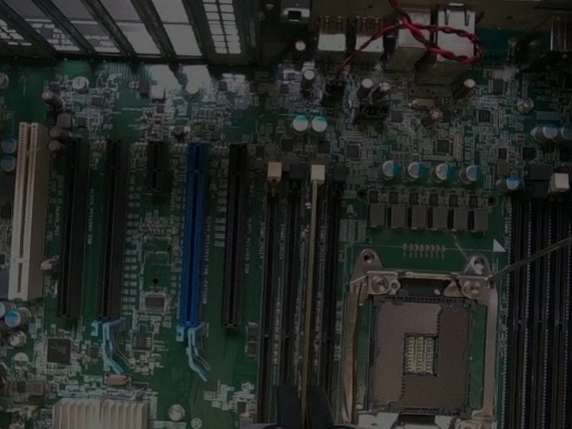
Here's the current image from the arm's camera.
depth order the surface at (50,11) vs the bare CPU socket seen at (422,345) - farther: bare CPU socket seen at (422,345)
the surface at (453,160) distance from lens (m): 0.23
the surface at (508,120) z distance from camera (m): 0.23
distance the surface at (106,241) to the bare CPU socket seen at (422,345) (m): 0.17
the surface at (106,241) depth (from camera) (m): 0.21
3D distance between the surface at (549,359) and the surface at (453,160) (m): 0.11
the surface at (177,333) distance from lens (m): 0.21
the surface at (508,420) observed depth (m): 0.22
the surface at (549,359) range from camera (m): 0.22
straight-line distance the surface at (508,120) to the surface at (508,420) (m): 0.15
